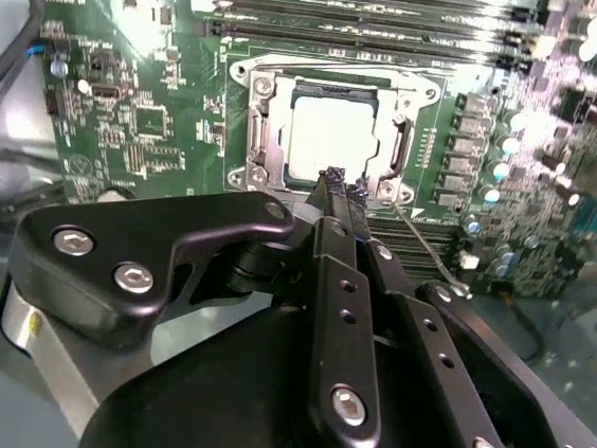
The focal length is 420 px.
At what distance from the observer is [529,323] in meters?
0.23

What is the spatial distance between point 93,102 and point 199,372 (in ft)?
0.63

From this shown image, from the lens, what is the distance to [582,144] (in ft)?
0.71

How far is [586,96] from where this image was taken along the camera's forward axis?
0.646ft

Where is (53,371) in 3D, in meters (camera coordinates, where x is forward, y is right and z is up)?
(0.070, -0.041, -0.025)

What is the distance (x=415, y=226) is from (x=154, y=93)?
0.16 meters

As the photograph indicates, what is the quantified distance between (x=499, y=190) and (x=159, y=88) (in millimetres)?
188

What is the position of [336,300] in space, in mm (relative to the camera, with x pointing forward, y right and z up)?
(85, 8, -15)

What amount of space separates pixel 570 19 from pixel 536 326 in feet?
0.52

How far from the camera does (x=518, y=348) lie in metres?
0.23

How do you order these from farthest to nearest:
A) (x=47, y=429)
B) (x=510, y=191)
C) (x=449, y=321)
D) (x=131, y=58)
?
(x=510, y=191), (x=131, y=58), (x=47, y=429), (x=449, y=321)

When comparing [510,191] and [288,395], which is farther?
[510,191]

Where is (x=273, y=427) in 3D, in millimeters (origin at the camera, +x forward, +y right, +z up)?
(62, -4, -30)

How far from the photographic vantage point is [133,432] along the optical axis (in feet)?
0.17

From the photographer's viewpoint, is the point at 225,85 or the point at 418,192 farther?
the point at 418,192

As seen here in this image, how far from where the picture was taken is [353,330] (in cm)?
7.8

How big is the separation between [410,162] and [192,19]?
5.04 inches

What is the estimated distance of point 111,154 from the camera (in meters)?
0.23

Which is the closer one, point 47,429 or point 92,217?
point 92,217

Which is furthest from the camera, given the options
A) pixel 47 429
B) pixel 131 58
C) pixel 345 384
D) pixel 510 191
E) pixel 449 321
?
pixel 510 191

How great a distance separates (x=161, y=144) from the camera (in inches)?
8.74

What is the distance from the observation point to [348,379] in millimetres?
66

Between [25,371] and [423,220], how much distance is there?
20.6 cm
